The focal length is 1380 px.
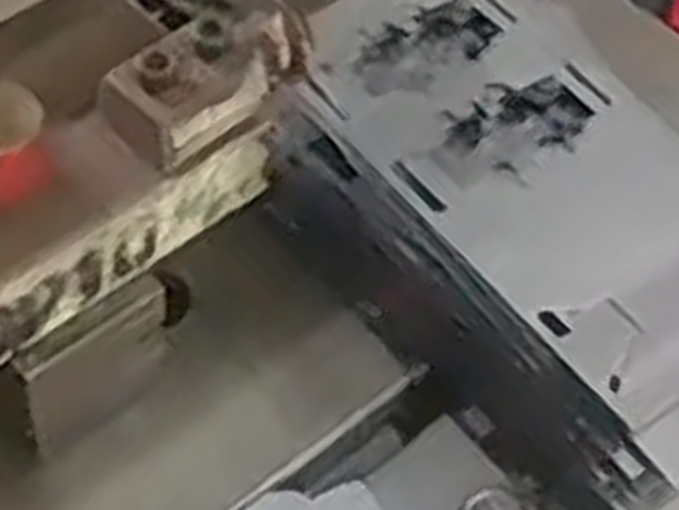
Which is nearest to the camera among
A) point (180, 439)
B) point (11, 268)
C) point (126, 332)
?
point (11, 268)

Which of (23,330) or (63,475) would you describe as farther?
(63,475)

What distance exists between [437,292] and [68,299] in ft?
0.61

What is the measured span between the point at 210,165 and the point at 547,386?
18.4cm

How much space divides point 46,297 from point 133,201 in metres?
0.06

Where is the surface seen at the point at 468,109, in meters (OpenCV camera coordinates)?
(0.065, -0.073, 0.697)

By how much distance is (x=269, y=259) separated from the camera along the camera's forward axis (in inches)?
28.13

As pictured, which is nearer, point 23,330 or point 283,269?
point 23,330

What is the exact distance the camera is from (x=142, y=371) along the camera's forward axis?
644 millimetres

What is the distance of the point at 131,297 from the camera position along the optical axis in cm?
61.0

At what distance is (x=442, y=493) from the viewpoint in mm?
686

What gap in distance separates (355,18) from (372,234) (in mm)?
115

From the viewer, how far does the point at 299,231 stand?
731 millimetres

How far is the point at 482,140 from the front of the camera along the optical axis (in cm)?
70.8

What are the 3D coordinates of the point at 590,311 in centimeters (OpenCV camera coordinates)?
(11.2, 2.5, 62.7)

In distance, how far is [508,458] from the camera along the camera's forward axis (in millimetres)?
673

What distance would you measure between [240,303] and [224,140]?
141 mm

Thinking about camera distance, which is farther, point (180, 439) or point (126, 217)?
point (180, 439)

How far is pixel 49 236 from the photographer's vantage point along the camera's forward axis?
56.3cm

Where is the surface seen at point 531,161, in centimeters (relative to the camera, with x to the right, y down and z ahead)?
(9.4, -4.6, 68.5)

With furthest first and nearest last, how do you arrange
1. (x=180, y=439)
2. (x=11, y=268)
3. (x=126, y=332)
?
(x=180, y=439) → (x=126, y=332) → (x=11, y=268)

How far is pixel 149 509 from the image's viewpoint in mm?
663

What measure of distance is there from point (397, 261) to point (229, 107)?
14.7cm
